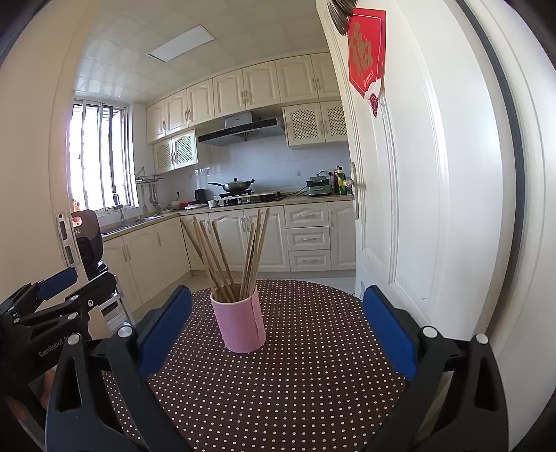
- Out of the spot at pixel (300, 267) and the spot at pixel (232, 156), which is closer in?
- The spot at pixel (300, 267).
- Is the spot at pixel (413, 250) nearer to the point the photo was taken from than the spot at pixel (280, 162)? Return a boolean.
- True
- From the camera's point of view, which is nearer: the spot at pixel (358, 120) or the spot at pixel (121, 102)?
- The spot at pixel (358, 120).
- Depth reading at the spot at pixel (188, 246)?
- About 2.29m.
